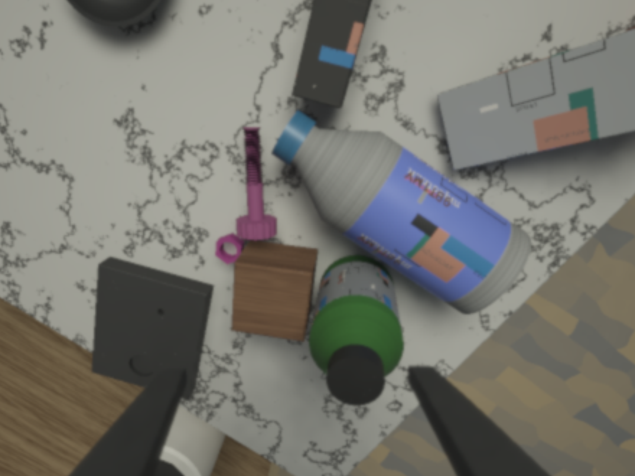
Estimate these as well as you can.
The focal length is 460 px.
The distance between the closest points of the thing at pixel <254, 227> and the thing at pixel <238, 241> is 8 mm.
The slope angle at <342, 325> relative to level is 58 degrees.
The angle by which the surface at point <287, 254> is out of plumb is 0 degrees.
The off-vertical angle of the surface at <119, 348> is 90 degrees.
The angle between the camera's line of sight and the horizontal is 72 degrees.
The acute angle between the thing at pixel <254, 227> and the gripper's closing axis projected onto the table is 89 degrees.
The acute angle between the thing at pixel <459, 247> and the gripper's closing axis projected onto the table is 33 degrees.
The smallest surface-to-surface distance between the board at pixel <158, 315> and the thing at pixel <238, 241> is 26 mm.
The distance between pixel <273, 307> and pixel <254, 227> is 56 mm.
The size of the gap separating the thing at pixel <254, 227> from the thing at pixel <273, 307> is 9 mm.
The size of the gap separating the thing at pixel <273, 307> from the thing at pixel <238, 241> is 5 mm.
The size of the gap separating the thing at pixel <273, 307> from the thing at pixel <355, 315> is 4 mm.
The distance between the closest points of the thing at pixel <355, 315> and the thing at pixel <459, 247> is 11 mm.
